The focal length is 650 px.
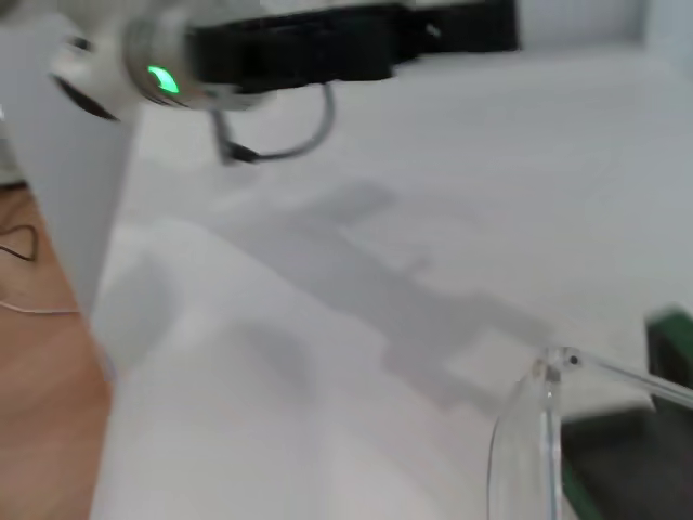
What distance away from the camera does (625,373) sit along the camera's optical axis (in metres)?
0.388

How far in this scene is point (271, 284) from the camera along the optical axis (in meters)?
0.469

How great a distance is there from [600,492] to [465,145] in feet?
1.244

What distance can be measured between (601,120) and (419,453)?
43.3cm

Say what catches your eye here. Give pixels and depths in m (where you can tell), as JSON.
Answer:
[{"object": "wooden floor", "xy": [43, 359], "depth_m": 1.382}, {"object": "glasses", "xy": [527, 439]}, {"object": "case", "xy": [671, 330], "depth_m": 0.298}]

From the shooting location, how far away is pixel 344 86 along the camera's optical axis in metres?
0.743

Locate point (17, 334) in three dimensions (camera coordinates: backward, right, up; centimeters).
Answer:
(-144.7, -73.4, -15.6)

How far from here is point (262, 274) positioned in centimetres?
47.8

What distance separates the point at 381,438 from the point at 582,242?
23.5cm

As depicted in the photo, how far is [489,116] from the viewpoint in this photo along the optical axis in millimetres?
666

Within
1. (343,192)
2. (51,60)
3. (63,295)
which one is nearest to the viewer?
(343,192)

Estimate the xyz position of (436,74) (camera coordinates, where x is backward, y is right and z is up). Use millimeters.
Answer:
(-754, 95, 216)

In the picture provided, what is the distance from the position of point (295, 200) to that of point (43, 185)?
0.411m

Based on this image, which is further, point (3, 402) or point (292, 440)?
point (3, 402)

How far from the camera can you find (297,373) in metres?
0.398

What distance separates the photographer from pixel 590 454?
329mm

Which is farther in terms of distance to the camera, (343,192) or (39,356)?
(39,356)

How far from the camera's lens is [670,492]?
1.020 feet
